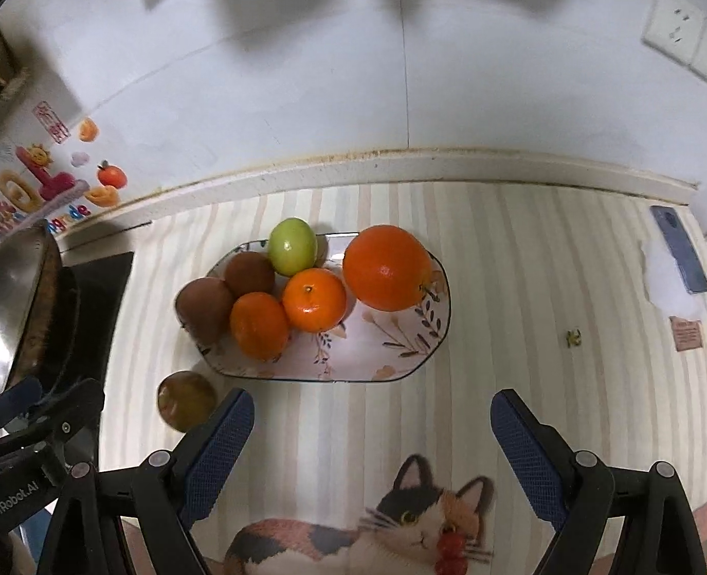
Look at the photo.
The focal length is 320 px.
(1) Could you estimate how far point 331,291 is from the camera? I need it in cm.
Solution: It's roughly 28.9 cm from the lens.
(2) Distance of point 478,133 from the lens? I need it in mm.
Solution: That's 333 mm.
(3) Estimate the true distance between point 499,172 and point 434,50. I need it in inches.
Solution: I'd say 7.5 in.
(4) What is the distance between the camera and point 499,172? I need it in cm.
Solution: It's 37.0 cm away.
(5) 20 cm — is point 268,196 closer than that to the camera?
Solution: Nope
